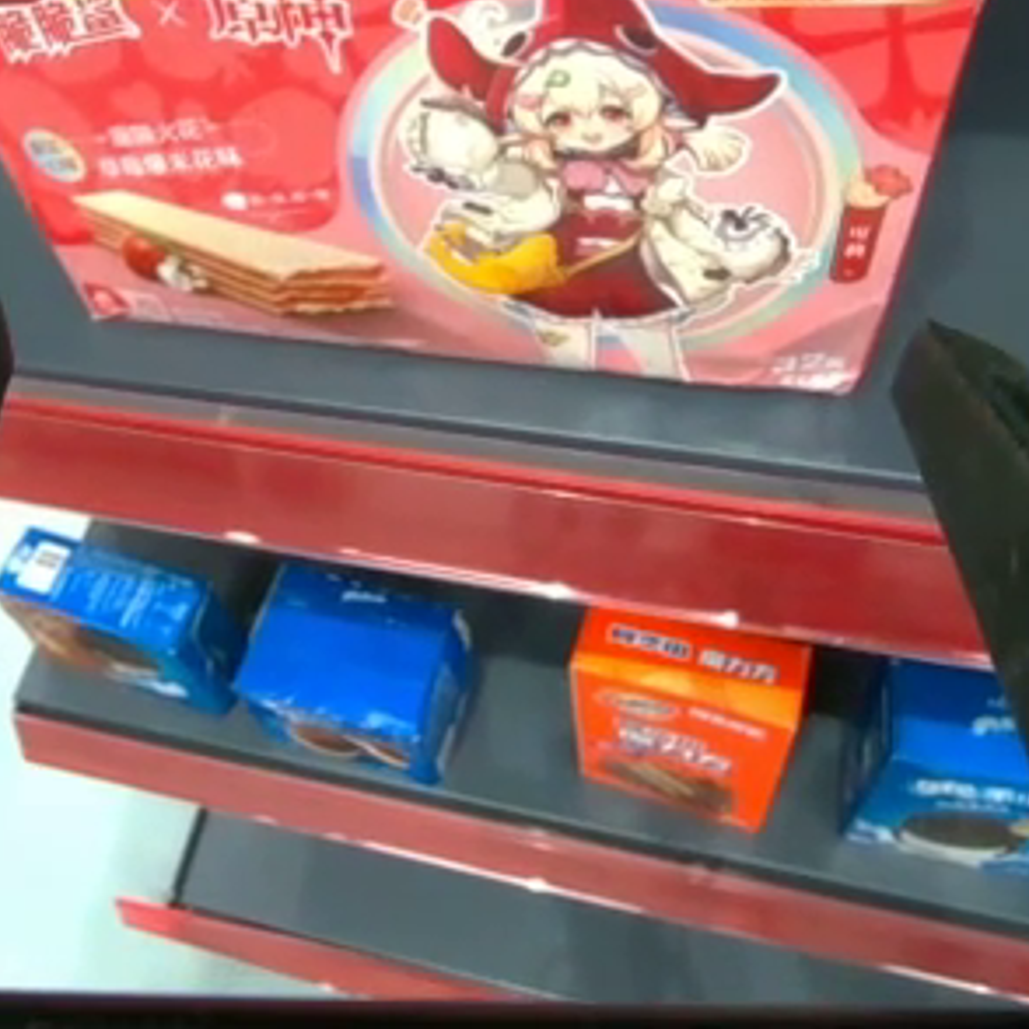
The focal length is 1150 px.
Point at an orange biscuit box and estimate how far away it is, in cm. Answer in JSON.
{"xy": [684, 691], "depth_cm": 52.1}
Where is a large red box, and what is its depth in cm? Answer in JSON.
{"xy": [456, 54], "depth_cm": 23.2}
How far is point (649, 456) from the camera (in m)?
0.302
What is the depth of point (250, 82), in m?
0.254
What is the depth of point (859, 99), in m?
0.221
